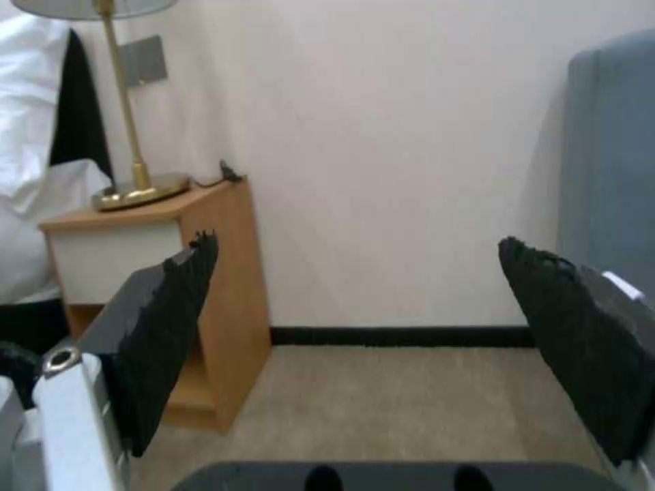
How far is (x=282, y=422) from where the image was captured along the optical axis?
83.9cm

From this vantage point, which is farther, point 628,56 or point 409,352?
point 409,352

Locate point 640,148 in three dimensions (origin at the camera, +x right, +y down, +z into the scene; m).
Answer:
(0.594, -0.140, 0.626)

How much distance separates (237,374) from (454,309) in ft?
2.047

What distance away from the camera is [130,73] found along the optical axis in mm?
1025

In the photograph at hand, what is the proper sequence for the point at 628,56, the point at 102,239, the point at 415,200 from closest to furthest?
the point at 628,56 → the point at 102,239 → the point at 415,200

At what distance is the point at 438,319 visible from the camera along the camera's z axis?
978 mm

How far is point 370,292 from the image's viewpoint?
3.301ft

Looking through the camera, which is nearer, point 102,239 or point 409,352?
point 102,239

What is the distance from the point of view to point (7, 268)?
77.3 centimetres

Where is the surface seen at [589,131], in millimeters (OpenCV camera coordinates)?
(527, -174, 661)

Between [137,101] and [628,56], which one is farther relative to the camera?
[137,101]

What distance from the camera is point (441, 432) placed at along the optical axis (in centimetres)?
74.9

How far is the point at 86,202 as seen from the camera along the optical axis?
0.996m

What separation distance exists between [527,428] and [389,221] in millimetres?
492

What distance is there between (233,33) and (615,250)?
984mm

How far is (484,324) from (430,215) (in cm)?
28.8

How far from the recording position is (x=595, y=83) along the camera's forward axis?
642 mm

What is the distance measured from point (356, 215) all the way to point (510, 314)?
478 mm

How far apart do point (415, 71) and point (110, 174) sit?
1004mm

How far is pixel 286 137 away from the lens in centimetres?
95.6

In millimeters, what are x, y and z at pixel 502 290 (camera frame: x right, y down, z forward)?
(485, 91, 914)

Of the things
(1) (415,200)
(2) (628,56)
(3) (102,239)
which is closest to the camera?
(2) (628,56)
